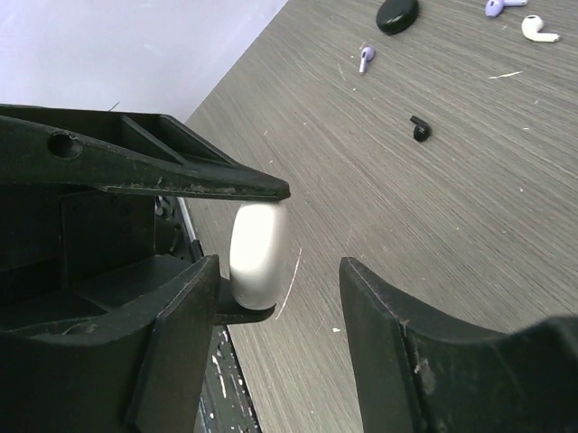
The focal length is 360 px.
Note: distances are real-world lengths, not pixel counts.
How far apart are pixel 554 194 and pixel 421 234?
0.319 feet

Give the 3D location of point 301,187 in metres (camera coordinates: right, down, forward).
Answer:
(0.020, -0.039, 0.414)

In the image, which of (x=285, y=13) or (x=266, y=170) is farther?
(x=285, y=13)

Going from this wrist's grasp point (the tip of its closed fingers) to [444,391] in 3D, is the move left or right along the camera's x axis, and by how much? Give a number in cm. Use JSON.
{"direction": "right", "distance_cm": 2.8}

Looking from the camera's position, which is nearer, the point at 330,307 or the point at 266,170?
the point at 330,307

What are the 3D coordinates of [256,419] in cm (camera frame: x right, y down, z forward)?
(-2.7, 19.0, 33.6)

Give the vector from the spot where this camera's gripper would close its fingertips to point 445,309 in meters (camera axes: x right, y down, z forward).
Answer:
(0.125, 0.050, 0.119)

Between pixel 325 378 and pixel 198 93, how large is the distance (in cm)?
59.0

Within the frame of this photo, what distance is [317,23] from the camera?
51.8 centimetres

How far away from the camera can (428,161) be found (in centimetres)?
32.3

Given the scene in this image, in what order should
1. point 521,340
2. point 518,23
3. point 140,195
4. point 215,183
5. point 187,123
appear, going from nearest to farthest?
1. point 521,340
2. point 215,183
3. point 140,195
4. point 518,23
5. point 187,123

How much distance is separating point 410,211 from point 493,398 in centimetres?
28.5

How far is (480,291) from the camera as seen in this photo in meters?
0.258

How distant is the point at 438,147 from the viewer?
0.322m

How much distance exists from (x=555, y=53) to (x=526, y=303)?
0.208 metres

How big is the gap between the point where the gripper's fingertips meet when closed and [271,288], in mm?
15

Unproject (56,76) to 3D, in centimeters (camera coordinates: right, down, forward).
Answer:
(-38.6, -24.5, 59.5)

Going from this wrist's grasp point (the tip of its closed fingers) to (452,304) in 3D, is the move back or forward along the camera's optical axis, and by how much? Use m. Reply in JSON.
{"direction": "forward", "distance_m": 0.117}

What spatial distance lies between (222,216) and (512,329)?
13.97 inches

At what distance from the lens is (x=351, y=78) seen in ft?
1.406

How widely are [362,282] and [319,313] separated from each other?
0.237 m

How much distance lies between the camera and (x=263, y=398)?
0.340 m

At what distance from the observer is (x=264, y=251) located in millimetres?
133

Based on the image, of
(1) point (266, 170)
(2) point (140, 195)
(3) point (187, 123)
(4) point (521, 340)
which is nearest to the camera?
(4) point (521, 340)

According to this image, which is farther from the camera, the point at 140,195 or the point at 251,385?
the point at 251,385

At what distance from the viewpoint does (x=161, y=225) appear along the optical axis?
50.0 cm

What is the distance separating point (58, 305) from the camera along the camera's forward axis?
14.1 cm
